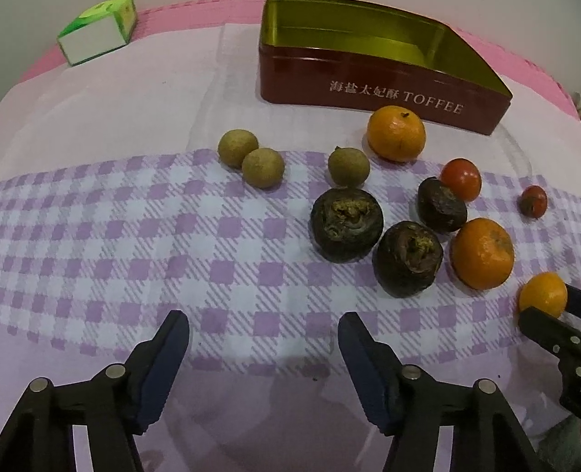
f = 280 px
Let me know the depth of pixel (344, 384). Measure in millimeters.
About 122 millimetres.

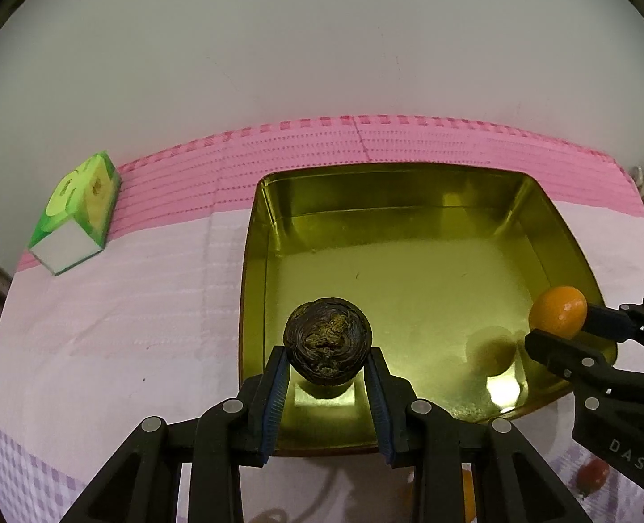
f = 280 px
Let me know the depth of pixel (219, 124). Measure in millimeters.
About 316 millimetres.

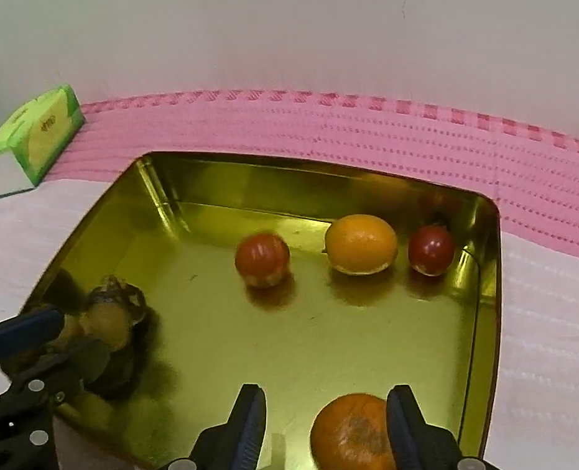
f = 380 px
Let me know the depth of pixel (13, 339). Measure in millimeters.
About 148 millimetres.

